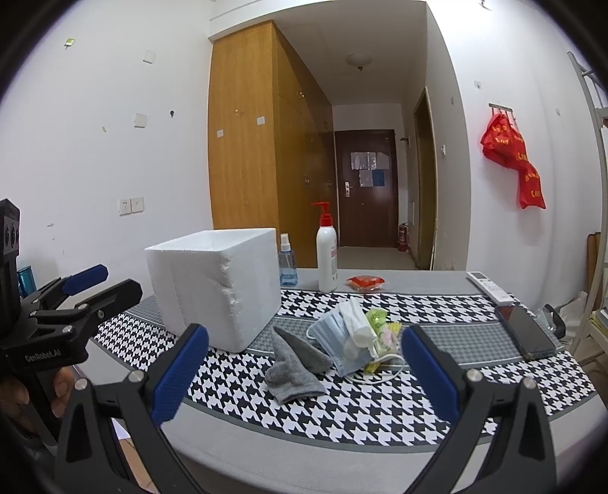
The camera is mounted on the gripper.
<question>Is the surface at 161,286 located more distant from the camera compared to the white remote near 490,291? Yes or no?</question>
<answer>No</answer>
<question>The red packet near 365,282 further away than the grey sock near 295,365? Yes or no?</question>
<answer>Yes</answer>
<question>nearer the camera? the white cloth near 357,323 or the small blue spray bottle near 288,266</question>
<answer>The white cloth</answer>
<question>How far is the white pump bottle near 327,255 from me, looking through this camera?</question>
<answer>~50.2 cm</answer>
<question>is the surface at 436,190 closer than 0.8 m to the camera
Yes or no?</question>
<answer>No</answer>
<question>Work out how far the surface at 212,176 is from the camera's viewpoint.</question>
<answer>~168.0 cm</answer>
